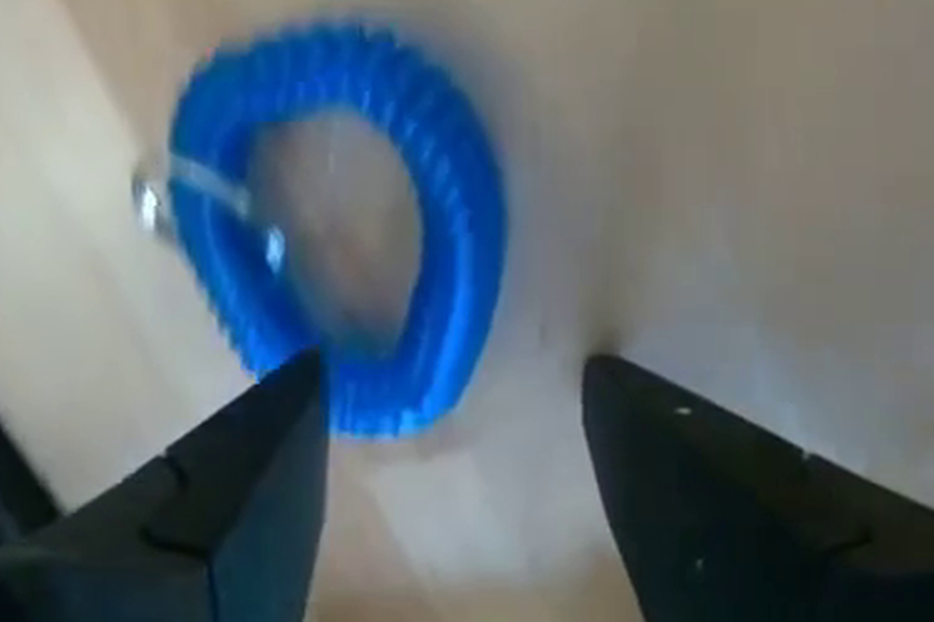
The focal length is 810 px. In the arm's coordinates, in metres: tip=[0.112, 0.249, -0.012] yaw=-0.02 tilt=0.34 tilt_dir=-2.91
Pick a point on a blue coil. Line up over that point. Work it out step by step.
Blue coil: pixel (353, 219)
Going straight down, the gripper lands at: (473, 386)
Error right in the image ~ -0.017 m
Error up in the image ~ 0.022 m
Image right, in the arm's axes = (cos(yaw), sin(yaw)) = (cos(-0.02), sin(-0.02)) = (1.000, -0.020)
Image up, in the arm's axes = (-sin(yaw), cos(yaw)) = (0.020, 1.000)
Move = error right * image right + error up * image up = -0.017 * (1.000, -0.020) + 0.022 * (0.020, 1.000) = (-0.017, 0.022) m
Target = tip + move = (0.112, 0.249) + (-0.017, 0.022) = (0.095, 0.271) m
Distance to move = sqrt((-0.017)**2 + 0.022**2) = 0.028 m
Lined up before moving (within 0.02 m)? 0.028 >= 0.02, so no
